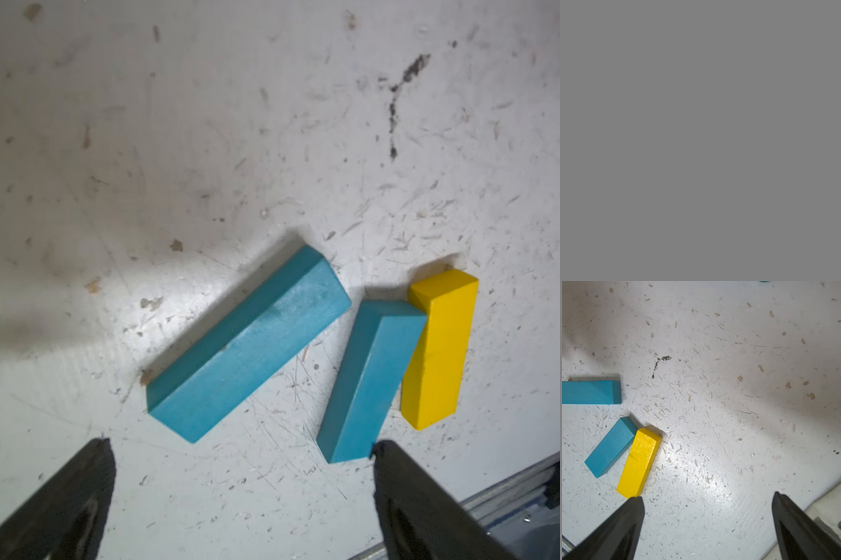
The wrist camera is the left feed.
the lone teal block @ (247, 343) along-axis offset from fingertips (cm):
4
